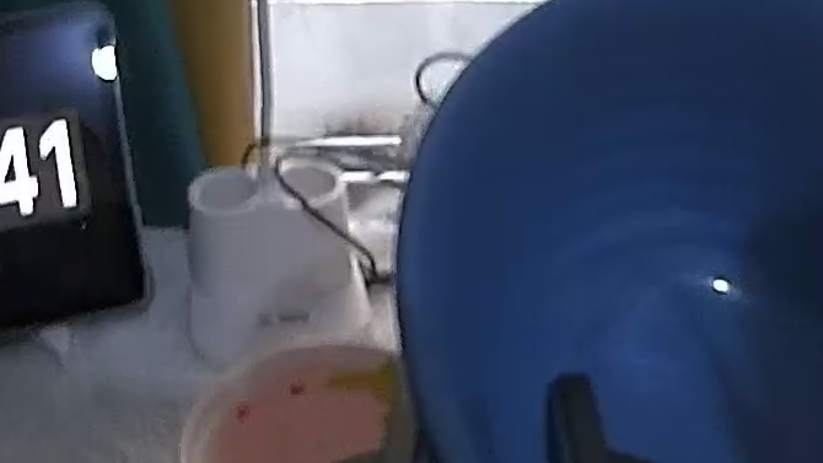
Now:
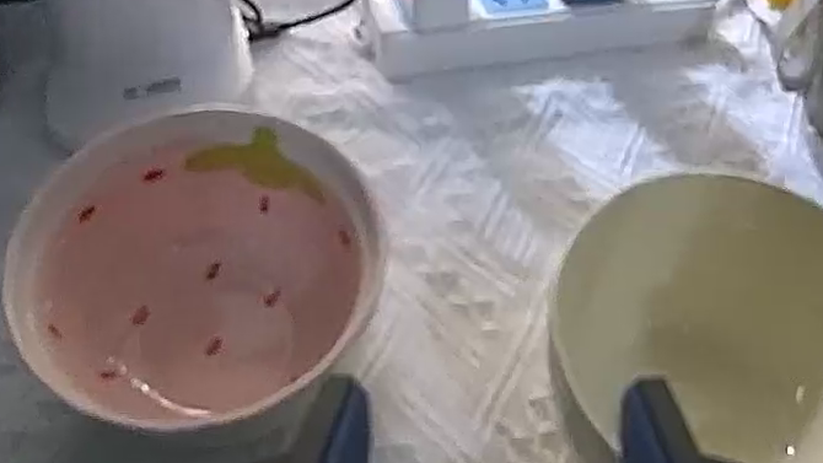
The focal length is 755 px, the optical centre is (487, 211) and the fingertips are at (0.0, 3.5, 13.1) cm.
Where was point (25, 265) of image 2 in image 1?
[200, 447]
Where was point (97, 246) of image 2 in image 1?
[252, 440]
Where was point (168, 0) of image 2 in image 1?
[301, 247]
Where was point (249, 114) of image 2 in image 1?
[372, 349]
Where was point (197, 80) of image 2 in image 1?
[323, 316]
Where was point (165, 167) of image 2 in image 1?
[307, 384]
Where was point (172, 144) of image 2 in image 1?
[312, 367]
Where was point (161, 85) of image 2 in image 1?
[292, 317]
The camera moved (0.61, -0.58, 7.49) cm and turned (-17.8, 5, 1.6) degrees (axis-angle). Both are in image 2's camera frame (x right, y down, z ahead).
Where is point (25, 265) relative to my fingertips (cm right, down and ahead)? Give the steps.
In image 1: (200, 447)
Lens distortion: too large to triangulate
Estimated depth ≈ 20.0 cm
Right of the camera ≈ -14.2 cm
Down from the camera ≈ 1.7 cm
From the fingertips = (right, down, depth) − fingertips = (-14.2, 1.7, 20.0) − (0.0, 3.5, 13.1) = (-14.2, -1.8, 6.9) cm
Between the fingers? no
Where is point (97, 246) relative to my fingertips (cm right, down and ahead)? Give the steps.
In image 1: (252, 440)
Lens distortion: too large to triangulate
Estimated depth ≈ 23.3 cm
Right of the camera ≈ -13.3 cm
Down from the camera ≈ 1.2 cm
From the fingertips = (right, down, depth) − fingertips = (-13.3, 1.2, 23.3) − (0.0, 3.5, 13.1) = (-13.3, -2.3, 10.2) cm
Between the fingers? no
